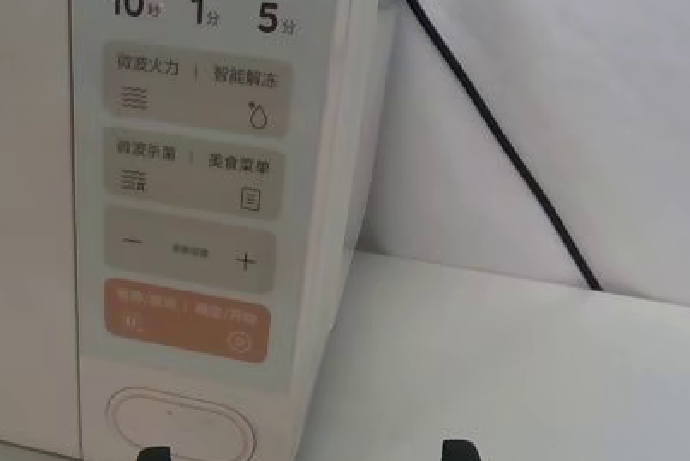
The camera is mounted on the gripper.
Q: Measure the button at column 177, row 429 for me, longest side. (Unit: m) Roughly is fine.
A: Best guess, 0.06 m.
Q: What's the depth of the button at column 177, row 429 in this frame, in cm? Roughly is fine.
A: Looks like 25 cm.
